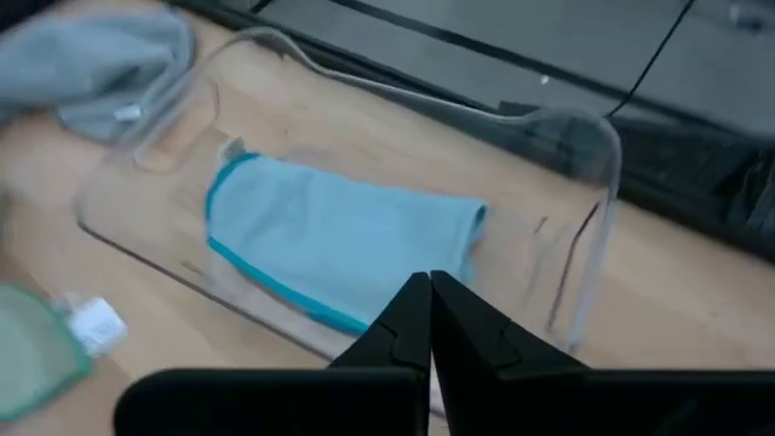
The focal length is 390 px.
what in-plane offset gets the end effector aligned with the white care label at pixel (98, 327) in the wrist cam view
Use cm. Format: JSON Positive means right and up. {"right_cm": -22.1, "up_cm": -11.6}
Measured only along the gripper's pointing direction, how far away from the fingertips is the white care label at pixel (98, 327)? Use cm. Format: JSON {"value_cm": 14.0}
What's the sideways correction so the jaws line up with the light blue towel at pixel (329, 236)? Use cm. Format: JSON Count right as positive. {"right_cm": -5.2}
